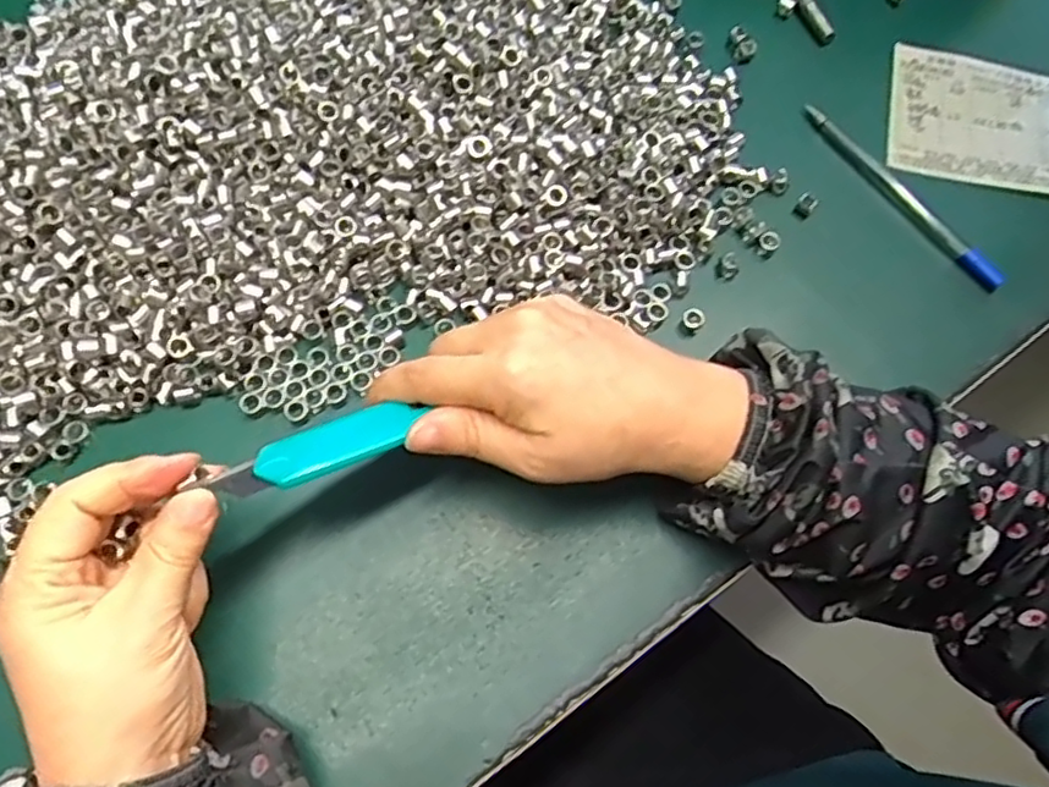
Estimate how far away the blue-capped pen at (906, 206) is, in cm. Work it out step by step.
Edges: (804, 108), (1000, 287)
True size across the line of sight ≈ 14.3 cm
Size in the image = √((1000 − 804)² + (287 − 108)²) = 265 px
Focal length ≈ 740 px
Distance = focal length × true size / size in the image = 740 × 14.3 / 265 = 39.9 cm
